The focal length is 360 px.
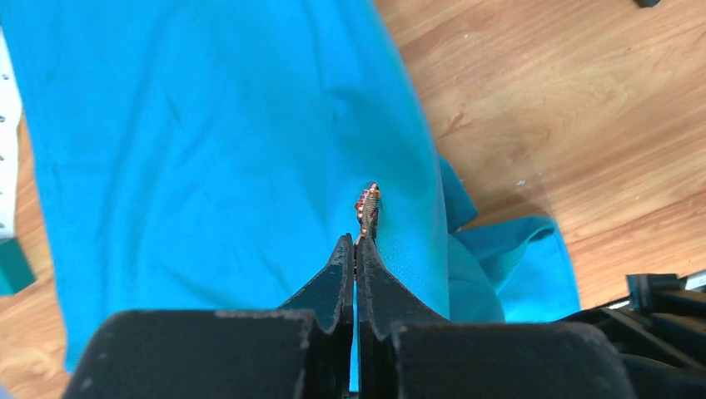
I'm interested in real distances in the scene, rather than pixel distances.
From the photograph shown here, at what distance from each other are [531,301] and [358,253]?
245 millimetres

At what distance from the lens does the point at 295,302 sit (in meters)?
0.083

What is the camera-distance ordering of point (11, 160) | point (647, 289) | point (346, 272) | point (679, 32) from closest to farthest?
point (346, 272) → point (647, 289) → point (679, 32) → point (11, 160)

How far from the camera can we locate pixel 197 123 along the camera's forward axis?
0.965 ft

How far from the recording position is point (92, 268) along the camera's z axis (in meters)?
0.352

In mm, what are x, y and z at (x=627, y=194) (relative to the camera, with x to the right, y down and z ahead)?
(211, -6, 281)

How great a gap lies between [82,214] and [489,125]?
0.369m

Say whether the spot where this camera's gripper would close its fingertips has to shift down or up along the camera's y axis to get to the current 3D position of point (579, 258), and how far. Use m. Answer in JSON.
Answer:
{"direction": "down", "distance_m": 0.029}

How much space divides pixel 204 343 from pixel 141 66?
31.9 cm

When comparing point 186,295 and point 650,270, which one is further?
point 186,295

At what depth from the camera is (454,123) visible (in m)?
0.276

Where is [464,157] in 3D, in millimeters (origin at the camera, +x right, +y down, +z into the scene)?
(82, -36, 284)

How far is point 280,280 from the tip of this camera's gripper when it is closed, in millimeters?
209

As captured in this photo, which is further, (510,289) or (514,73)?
(510,289)

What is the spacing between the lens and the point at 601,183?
0.280 metres

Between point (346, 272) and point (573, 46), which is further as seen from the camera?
point (573, 46)

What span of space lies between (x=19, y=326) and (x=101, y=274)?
0.458ft

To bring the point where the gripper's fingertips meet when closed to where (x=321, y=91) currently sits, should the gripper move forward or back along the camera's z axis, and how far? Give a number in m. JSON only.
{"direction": "forward", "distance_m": 0.127}

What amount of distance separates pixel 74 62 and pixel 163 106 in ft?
0.254

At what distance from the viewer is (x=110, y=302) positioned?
1.187 ft

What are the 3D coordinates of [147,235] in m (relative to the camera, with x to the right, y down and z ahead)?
(-0.198, 0.031, 0.334)

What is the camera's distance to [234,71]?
0.909ft

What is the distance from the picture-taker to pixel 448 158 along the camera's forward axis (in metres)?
0.285

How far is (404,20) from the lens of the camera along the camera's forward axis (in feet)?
0.838

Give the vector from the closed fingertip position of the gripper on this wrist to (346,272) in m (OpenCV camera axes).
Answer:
(-0.002, 0.003, -0.045)

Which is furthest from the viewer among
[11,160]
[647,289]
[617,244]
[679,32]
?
[11,160]

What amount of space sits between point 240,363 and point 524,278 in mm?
315
